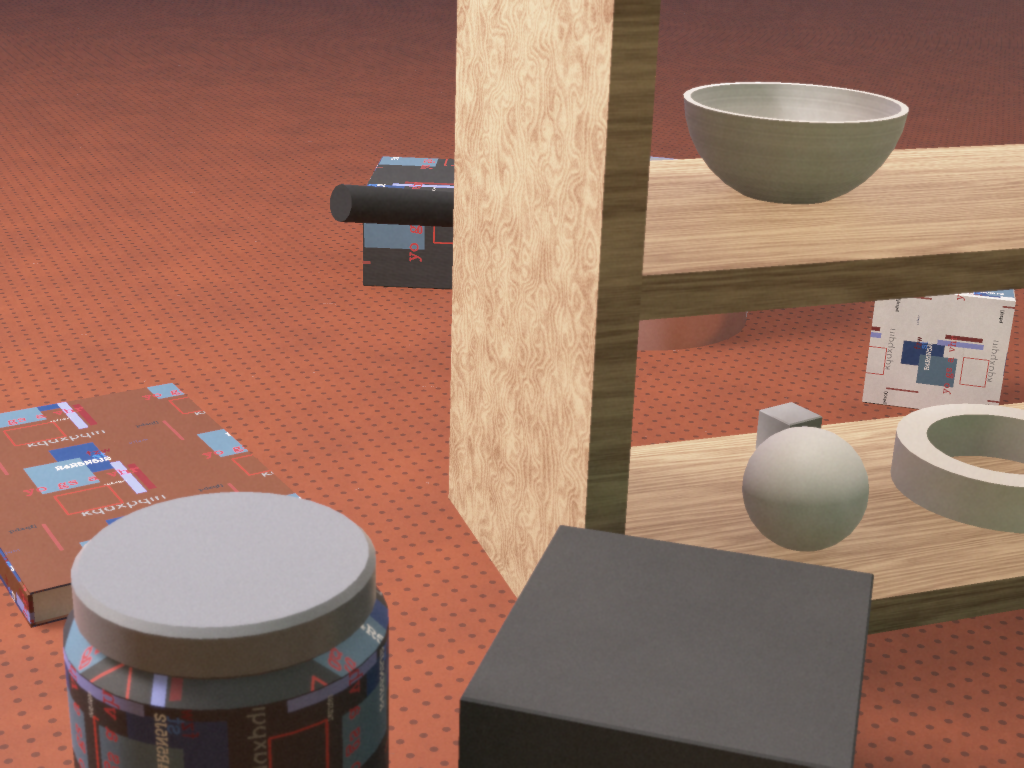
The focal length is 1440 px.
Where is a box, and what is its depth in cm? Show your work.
Pixel: (939, 349)
Edges: (868, 354), (1007, 347)
Size in the image = √((1007 − 868)² + (354 − 347)²) = 139 px
Real size ≈ 8.0 cm
Distance from the camera = focal length × real size ÷ size in the image = 1440 × 8.0 ÷ 139 = 82.9 cm
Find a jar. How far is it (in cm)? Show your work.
Pixel: (228, 639)
Edges: (63, 630), (388, 630)
Size in the image = 388 − 63 = 325 px
Real size ≈ 8.6 cm
Distance from the camera = focal length × real size ÷ size in the image = 1440 × 8.6 ÷ 325 = 38.1 cm
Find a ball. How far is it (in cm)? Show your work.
Pixel: (805, 489)
Edges: (742, 489), (868, 489)
Size in the image = 868 − 742 = 126 px
Real size ≈ 5.5 cm
Distance from the camera = focal length × real size ÷ size in the image = 1440 × 5.5 ÷ 126 = 62.9 cm
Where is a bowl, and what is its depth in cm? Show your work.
Pixel: (792, 146)
Edges: (692, 139), (893, 148)
Size in the image = √((893 − 692)² + (148 − 139)²) = 201 px
Real size ≈ 8.6 cm
Distance from the camera = focal length × real size ÷ size in the image = 1440 × 8.6 ÷ 201 = 61.6 cm
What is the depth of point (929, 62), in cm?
223.1
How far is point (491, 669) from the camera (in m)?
0.45
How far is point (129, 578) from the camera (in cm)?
37.4
